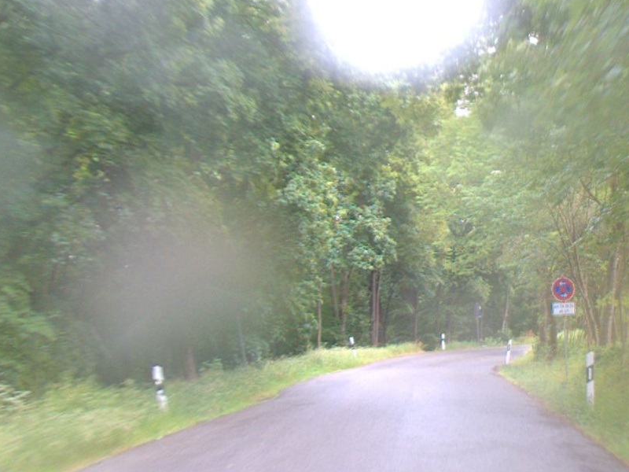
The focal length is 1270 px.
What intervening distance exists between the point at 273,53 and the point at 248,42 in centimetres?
206

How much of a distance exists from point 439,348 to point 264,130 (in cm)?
4968

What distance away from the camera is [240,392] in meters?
27.6

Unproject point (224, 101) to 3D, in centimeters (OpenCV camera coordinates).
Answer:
(-191, -272, 2766)

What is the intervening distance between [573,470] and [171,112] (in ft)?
65.8

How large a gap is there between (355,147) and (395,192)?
38834 millimetres

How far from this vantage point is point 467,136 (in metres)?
51.7

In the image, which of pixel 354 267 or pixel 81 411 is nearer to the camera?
pixel 81 411

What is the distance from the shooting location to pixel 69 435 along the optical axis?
15140 millimetres

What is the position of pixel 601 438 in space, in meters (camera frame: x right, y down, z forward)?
(3.73, 2.51, 16.21)

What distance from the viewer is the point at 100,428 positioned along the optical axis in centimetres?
1572

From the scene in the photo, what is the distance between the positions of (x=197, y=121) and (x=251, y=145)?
1.87 m

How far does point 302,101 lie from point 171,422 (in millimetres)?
12672

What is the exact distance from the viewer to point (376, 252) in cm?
7027

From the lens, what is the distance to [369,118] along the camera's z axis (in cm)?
3474

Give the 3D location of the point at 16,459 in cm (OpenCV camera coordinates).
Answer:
(-314, 226, 1360)

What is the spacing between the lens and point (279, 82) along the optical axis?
34.6 metres

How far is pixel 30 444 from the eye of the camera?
14150 mm

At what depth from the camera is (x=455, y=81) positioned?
62.0 ft
